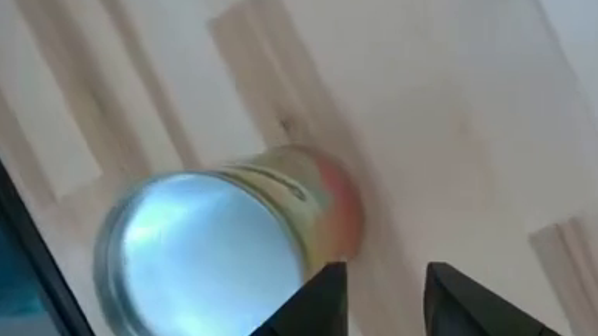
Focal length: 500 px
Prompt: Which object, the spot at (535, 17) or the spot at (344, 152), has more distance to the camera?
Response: the spot at (344, 152)

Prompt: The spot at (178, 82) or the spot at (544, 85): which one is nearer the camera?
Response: the spot at (544, 85)

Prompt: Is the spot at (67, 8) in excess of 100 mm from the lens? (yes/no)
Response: yes

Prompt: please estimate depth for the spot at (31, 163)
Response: 282 mm

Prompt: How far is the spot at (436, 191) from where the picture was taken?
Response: 220 mm

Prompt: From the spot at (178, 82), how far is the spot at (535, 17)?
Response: 163 mm

